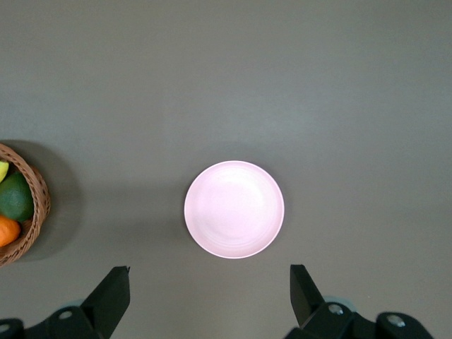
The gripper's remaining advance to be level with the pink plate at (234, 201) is thirty-nine centimetres.
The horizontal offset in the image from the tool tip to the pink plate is three centimetres to the right.
